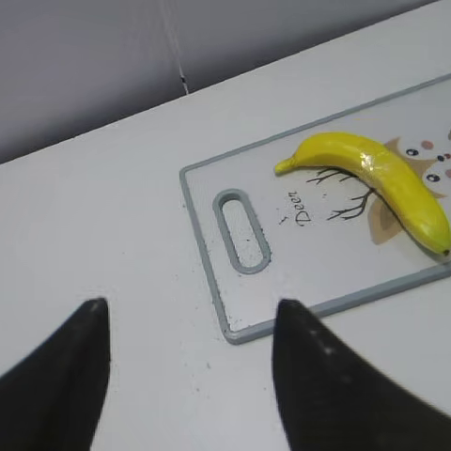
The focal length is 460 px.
side-to-side offset of the board near column 292, row 272 from fingertips
9.8 cm right

Forward distance along the approach axis, fingertips to the board near column 292, row 272?
Roughly 27.6 cm

